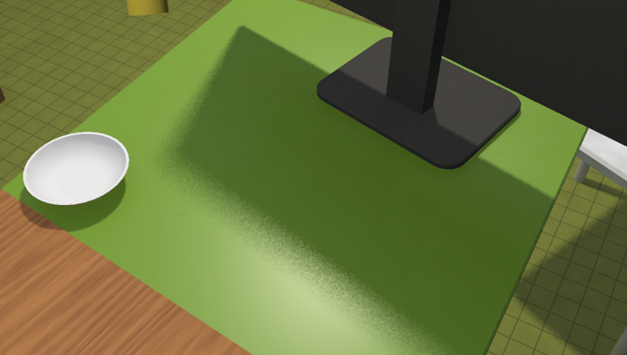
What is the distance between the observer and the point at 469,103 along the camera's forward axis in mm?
866

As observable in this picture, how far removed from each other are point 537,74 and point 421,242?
0.707 ft

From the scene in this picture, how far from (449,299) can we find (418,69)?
27.9 centimetres

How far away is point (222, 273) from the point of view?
0.695 metres

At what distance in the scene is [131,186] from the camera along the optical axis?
0.777 meters

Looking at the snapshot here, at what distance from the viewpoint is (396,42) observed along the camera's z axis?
2.663 feet

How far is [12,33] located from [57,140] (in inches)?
67.25

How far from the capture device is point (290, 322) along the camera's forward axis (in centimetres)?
65.7

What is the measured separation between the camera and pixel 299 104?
87.7 cm

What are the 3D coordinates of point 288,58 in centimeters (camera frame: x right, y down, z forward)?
(-3.4, -16.2, 94.5)

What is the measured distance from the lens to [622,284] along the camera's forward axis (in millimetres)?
1616

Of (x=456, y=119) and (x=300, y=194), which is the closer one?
(x=300, y=194)

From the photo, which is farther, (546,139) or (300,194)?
(546,139)

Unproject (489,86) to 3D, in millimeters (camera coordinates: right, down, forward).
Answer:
(225, -116, 889)

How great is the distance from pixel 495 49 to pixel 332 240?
272 mm

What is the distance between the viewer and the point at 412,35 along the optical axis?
0.789 meters

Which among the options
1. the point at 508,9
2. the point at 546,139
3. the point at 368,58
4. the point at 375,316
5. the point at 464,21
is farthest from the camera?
the point at 368,58

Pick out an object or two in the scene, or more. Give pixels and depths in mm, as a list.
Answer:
- bowl (76,168): 789 mm
